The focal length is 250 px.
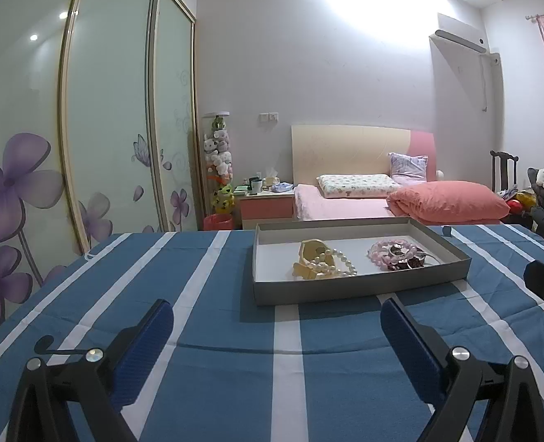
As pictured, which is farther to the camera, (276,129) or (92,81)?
(276,129)

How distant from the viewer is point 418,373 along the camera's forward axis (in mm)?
62

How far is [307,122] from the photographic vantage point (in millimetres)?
2171

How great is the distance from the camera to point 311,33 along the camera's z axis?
1.893 metres

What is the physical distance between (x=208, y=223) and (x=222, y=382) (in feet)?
6.347

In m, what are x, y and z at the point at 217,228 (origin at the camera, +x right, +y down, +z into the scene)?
(-0.445, 0.055, 2.026)

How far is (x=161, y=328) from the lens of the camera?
8.6 cm

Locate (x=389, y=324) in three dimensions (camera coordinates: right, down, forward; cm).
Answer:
(4.7, 4.1, 8.7)

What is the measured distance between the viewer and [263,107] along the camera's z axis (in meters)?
2.144

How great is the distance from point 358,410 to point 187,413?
0.137 m

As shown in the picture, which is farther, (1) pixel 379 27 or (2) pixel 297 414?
(1) pixel 379 27

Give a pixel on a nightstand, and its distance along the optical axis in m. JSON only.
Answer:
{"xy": [266, 204], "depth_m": 2.061}

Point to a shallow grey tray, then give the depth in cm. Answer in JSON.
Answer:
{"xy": [356, 286], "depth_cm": 28.7}

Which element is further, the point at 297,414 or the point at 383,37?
the point at 383,37

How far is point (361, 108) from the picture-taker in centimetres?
210.3

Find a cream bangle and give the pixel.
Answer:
(321, 266)

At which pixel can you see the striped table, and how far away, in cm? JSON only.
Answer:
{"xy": [217, 375], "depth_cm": 19.4}

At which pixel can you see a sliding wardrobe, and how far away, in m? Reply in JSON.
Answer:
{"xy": [73, 128], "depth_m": 0.721}

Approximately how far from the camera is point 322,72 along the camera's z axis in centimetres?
201.6

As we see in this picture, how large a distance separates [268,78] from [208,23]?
2.955 feet

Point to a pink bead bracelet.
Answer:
(391, 251)

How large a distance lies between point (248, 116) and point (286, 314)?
2187mm

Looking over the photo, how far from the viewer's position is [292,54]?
197.3 cm
